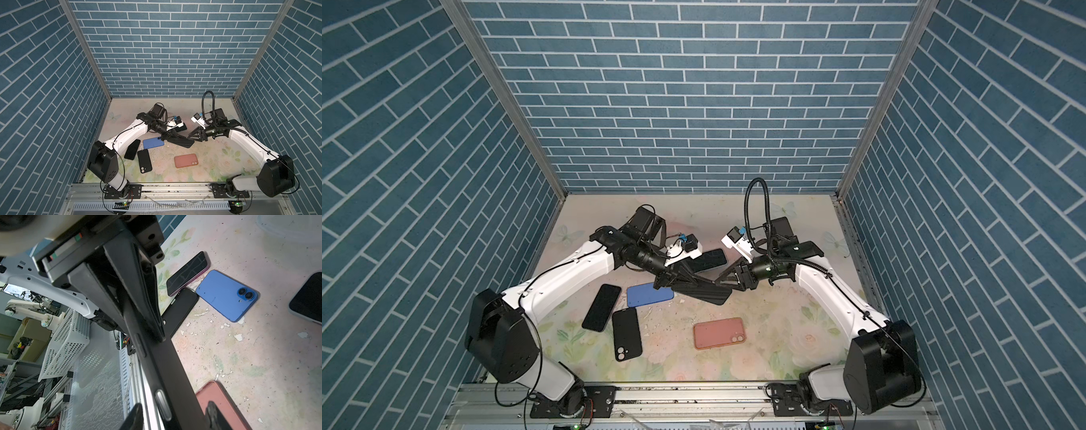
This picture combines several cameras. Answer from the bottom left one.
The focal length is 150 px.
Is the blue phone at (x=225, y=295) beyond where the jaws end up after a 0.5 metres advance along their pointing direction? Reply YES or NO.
NO

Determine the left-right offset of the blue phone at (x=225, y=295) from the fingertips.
right: 12.5 centimetres

